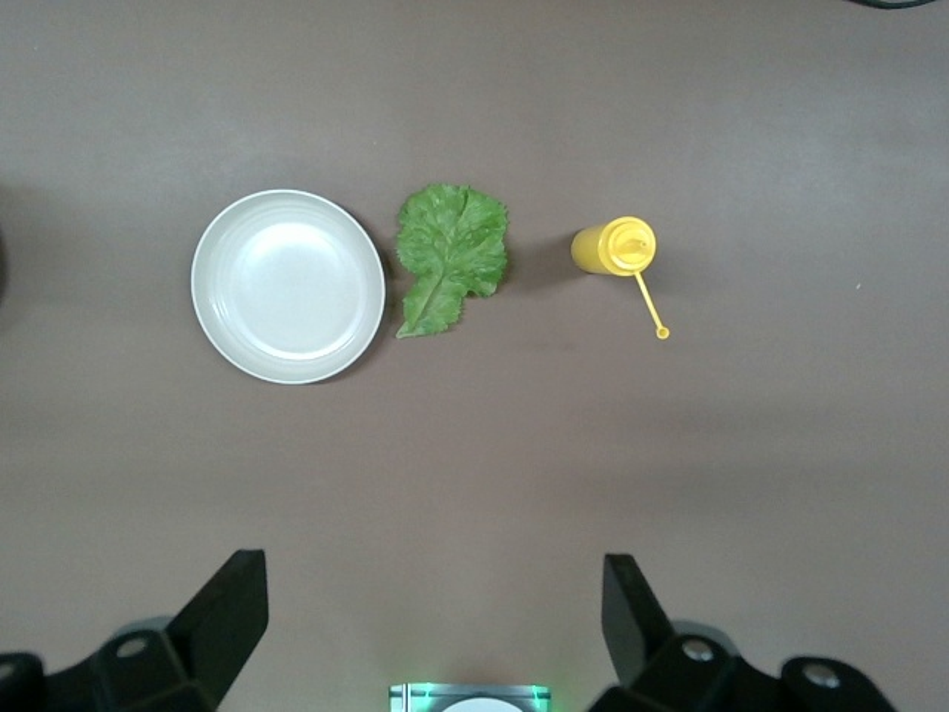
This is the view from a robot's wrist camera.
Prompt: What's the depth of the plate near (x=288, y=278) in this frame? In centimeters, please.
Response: 60.5

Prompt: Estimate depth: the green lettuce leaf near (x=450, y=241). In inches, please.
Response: 22.9

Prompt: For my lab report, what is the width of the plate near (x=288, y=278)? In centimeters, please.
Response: 20.3

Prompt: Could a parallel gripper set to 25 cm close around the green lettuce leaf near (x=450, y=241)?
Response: Yes

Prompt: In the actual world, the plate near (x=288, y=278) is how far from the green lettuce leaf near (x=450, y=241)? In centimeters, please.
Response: 17.7

